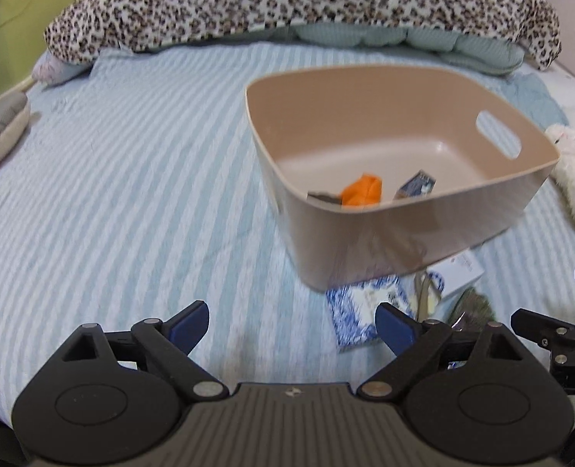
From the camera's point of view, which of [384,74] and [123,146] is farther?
[123,146]

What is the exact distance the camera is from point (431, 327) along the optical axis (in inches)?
3.56

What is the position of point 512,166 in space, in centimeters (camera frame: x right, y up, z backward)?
(26.7, 8.1, -25.8)

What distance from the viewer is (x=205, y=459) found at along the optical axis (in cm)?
3.8

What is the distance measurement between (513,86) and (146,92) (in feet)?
2.985

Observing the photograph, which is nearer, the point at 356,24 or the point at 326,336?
the point at 326,336

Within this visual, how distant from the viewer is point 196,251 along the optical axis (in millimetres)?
260

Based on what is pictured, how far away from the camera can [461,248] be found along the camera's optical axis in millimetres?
233

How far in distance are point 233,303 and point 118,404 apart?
7.21 inches

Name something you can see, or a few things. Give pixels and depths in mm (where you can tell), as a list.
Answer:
- beige plastic bin (416,216): 156 mm
- white box (460,272): 226 mm
- blue-patterned box (358,308): 208 mm
- orange cloth (362,191): 272 mm
- small blue packet (416,185): 283 mm
- dark block (324,198)

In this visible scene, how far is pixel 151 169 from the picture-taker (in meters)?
0.327

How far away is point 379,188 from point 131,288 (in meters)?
0.260

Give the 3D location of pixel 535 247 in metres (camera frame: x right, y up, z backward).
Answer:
(0.300, -0.017, -0.252)

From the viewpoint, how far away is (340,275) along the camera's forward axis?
0.203m

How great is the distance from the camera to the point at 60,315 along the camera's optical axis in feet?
0.697

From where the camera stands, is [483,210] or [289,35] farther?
[289,35]

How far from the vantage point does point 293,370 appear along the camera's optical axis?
0.198 m

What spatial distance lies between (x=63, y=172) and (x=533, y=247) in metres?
0.651
